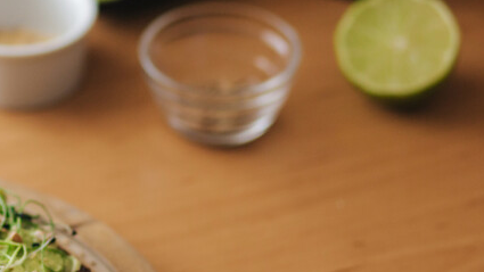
Q1. width of the small glass bowl, in cm? Round it. Tell me briefly.
A1. I'd estimate 7 centimeters.

